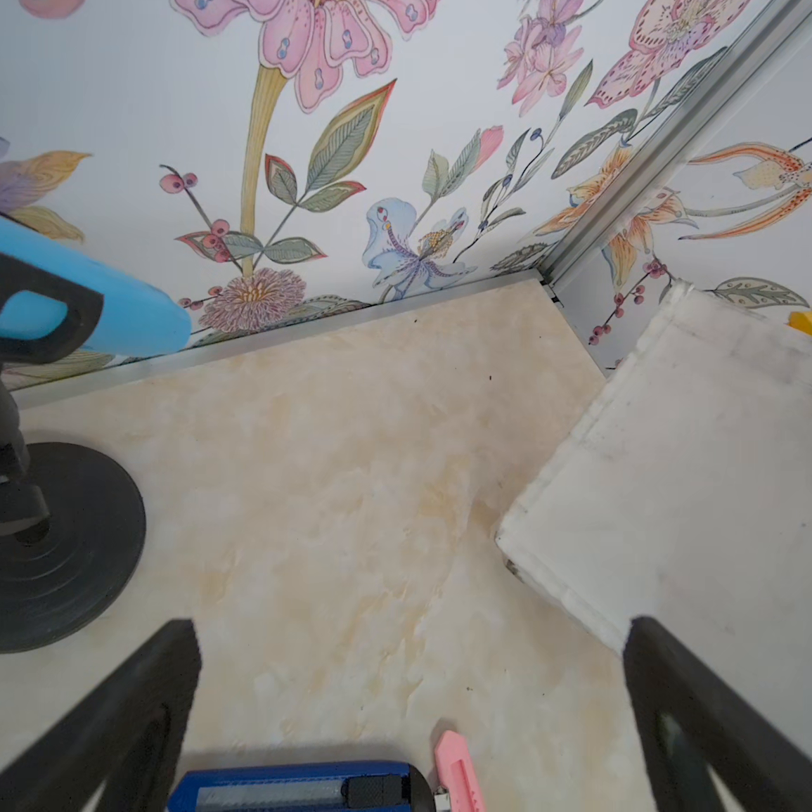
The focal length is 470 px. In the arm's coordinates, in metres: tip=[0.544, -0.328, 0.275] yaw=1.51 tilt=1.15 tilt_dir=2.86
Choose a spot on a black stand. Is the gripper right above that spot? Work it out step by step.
Black stand: pixel (20, 517)
Spot straight below the gripper: (229, 714)
Error right in the picture ~ -0.104 m
Error up in the picture ~ 0.050 m
Picture right, in the arm's axes = (cos(yaw), sin(yaw)) = (cos(1.51), sin(1.51)) = (0.061, 0.998)
Picture up, in the arm's axes = (-sin(yaw), cos(yaw)) = (-0.998, 0.061)
Move = error right * picture right + error up * picture up = -0.104 * (0.061, 0.998) + 0.050 * (-0.998, 0.061) = (-0.056, -0.101) m
Target = tip + move = (0.544, -0.328) + (-0.056, -0.101) = (0.488, -0.429) m
Length of the move = sqrt((-0.056)**2 + (-0.101)**2) = 0.115 m
Lined up (within 0.02 m)? 0.115 >= 0.02, so no
